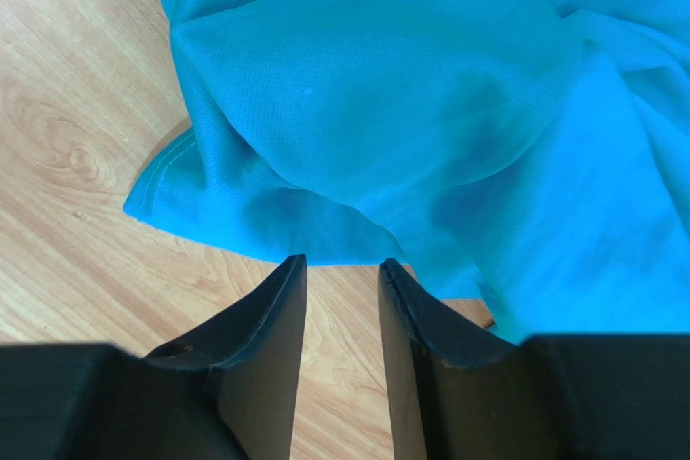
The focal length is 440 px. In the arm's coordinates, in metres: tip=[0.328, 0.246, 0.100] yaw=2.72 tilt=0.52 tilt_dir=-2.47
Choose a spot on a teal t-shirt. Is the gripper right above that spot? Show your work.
Teal t-shirt: at (444, 103)
Spot straight below the gripper: (307, 196)
Gap right in the picture ≈ 0.045 m
Gap up in the picture ≈ 0.048 m
Picture right, in the arm's axes = (cos(yaw), sin(yaw)) = (cos(2.72), sin(2.72)) = (-0.912, 0.409)
Picture up, in the arm's axes = (-sin(yaw), cos(yaw)) = (-0.409, -0.912)
Move = gap right * picture right + gap up * picture up = 0.045 * (-0.912, 0.409) + 0.048 * (-0.409, -0.912) = (-0.061, -0.025) m
Goal = tip + move = (0.328, 0.246) + (-0.061, -0.025) = (0.267, 0.221) m
Length of the move = sqrt((-0.061)^2 + (-0.025)^2) = 0.066 m
Lined up (within 0.02 m)? 0.066 >= 0.02, so no
